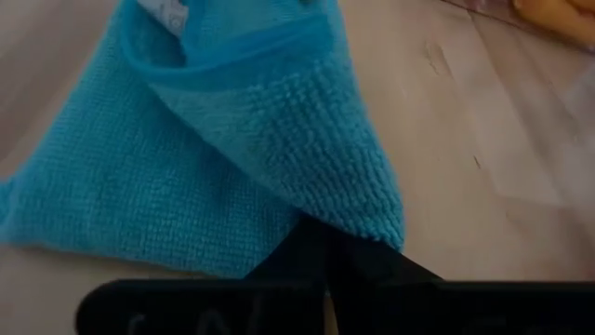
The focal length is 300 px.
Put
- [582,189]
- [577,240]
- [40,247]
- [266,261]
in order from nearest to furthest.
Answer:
[266,261], [40,247], [577,240], [582,189]

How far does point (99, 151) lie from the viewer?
98mm

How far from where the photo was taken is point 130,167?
98mm

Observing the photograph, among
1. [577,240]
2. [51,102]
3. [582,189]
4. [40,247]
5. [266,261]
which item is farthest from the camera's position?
[582,189]

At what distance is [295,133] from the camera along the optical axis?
81 millimetres

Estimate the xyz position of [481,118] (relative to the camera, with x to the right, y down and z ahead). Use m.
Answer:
(0.109, -0.031, 0.180)

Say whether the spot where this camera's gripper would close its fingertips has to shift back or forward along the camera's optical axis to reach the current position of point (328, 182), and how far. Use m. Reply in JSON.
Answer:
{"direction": "back", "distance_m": 0.027}

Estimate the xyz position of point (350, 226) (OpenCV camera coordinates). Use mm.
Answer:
(14, 16, 83)

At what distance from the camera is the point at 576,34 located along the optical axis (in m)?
0.279

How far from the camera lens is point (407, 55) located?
19.9 centimetres

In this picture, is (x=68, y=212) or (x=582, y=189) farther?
(x=582, y=189)

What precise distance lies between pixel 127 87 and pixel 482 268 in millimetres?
156

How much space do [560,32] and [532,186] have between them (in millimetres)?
224

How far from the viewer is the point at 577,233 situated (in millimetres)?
146

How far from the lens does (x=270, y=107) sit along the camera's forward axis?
0.262 ft

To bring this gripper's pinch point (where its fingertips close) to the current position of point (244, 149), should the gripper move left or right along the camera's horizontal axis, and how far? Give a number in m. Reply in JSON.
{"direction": "left", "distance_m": 0.026}

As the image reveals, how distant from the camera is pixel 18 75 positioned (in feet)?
0.382

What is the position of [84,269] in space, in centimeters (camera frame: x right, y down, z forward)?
(-6.3, 2.9, 8.6)

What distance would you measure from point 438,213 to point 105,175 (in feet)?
0.421

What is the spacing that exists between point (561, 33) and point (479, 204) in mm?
261

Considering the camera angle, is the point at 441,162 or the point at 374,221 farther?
the point at 441,162

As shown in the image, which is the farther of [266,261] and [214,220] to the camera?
[214,220]

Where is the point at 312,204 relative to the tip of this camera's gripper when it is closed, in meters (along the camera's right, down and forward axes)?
(-0.006, -0.009, -0.024)

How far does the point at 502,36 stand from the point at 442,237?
0.225m

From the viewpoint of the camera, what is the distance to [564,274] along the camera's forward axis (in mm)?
130

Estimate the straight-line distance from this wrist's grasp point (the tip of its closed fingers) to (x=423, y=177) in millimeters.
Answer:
59

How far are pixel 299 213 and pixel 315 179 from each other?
0.015 m
